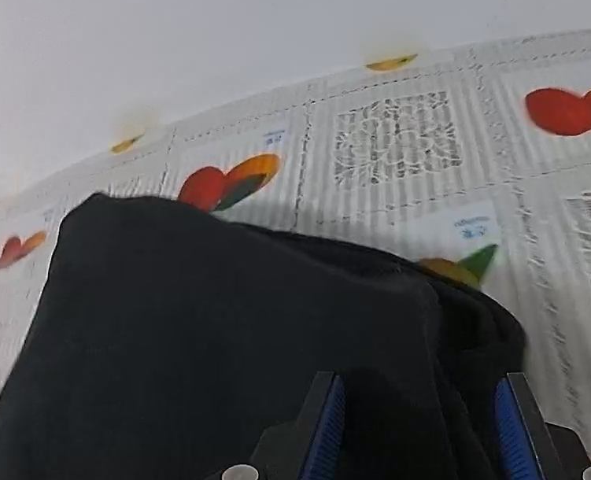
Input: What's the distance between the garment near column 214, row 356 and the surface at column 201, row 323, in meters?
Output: Estimated: 0.016 meters.
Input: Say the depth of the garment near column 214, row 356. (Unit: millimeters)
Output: Approximately 167 millimeters.
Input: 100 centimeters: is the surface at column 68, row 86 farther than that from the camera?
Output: no
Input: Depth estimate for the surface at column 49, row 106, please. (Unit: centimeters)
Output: Roughly 44.1 centimeters.
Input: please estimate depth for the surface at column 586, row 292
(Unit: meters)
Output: Around 0.180 meters.
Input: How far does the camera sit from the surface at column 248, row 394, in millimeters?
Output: About 153 millimeters.
